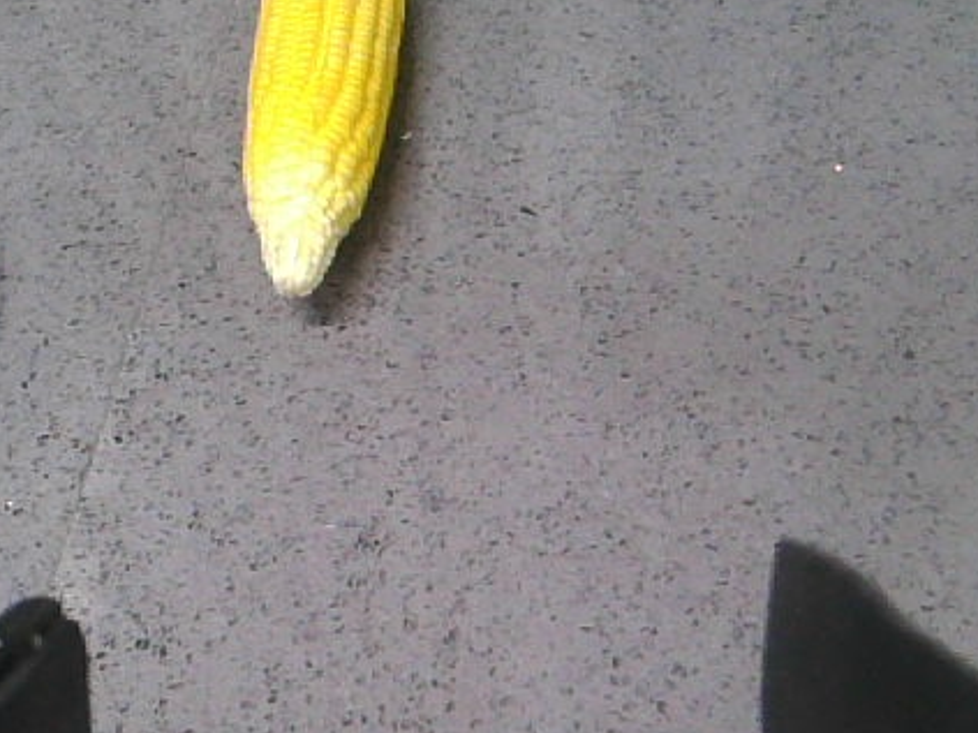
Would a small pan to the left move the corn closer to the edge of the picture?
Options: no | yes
no
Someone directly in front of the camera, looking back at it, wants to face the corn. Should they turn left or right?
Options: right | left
right
